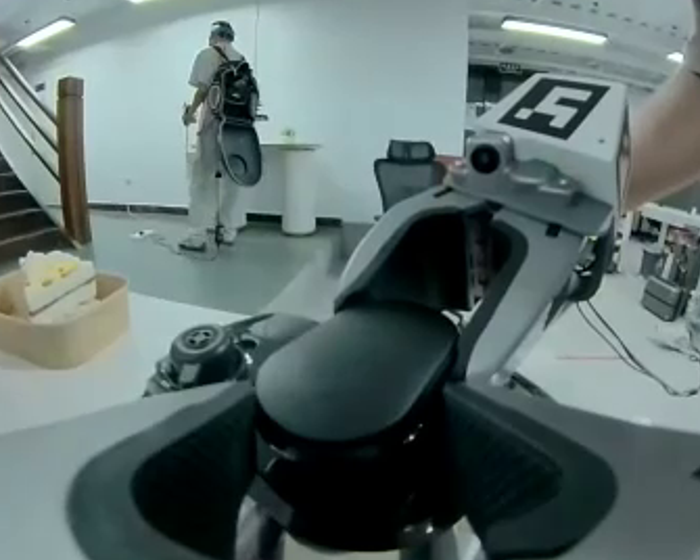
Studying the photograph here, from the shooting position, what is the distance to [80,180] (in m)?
1.861

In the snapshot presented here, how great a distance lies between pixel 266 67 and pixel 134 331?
303.2 cm

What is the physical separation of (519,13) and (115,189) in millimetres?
5161

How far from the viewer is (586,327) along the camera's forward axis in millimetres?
1782

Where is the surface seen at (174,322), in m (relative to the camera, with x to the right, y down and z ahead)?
(-0.184, 0.049, 0.307)

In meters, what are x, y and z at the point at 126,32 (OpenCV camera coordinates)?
(-2.599, -2.747, 2.431)

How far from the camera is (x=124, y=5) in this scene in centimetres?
229.5

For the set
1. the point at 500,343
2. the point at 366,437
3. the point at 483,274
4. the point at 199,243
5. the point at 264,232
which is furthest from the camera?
the point at 264,232

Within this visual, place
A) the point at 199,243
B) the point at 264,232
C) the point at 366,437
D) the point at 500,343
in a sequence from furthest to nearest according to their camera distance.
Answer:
1. the point at 264,232
2. the point at 199,243
3. the point at 500,343
4. the point at 366,437

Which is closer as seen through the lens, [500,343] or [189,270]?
[500,343]

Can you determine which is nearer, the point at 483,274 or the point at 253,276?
the point at 483,274

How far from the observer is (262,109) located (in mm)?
2622

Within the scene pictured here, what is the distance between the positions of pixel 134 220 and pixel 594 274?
142.58 inches

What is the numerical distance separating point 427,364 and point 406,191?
81.36 inches

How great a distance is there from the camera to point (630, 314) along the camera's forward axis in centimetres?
182.8

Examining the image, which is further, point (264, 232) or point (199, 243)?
point (264, 232)

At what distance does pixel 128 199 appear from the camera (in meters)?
3.220

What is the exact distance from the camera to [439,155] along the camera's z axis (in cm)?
247.6

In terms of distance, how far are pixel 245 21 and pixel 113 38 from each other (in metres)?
1.826

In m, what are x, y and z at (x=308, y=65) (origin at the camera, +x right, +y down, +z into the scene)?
(-0.381, -1.930, 2.417)

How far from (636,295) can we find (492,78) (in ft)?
11.806

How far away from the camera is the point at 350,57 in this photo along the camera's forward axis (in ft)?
7.715

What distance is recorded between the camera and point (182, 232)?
250.1 cm
